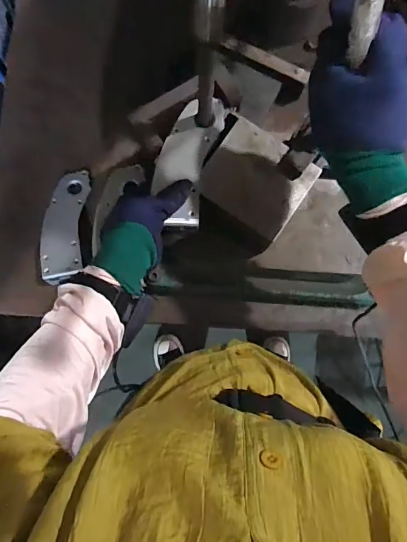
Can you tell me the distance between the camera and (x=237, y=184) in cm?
50.2

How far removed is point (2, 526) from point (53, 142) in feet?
1.909

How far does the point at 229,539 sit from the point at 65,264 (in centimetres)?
49.2

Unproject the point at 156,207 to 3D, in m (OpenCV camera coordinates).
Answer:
(-0.054, -0.073, 0.465)

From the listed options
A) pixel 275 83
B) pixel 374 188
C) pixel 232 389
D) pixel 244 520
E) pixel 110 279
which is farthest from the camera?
pixel 275 83

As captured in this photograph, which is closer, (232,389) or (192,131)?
(232,389)

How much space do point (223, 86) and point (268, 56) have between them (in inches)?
3.80

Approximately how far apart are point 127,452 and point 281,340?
3.762ft

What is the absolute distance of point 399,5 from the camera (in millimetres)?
685

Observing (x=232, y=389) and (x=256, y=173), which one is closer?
(x=232, y=389)

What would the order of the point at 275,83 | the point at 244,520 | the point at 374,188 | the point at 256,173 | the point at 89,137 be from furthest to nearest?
1. the point at 89,137
2. the point at 275,83
3. the point at 256,173
4. the point at 374,188
5. the point at 244,520

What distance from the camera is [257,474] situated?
0.237 meters

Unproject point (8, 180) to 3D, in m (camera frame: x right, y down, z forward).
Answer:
(-0.317, -0.148, 0.657)

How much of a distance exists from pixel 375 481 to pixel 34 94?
69.5cm

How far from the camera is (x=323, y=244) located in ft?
1.882

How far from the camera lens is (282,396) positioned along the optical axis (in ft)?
1.290

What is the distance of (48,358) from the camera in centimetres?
38.0

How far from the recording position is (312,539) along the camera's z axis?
0.209 metres

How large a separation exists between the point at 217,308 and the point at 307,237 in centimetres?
18.0

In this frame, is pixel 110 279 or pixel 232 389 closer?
pixel 232 389

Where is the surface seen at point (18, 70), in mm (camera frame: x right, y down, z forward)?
(-292, -318, 636)

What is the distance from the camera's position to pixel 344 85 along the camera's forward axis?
32.5cm

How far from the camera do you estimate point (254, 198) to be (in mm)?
501
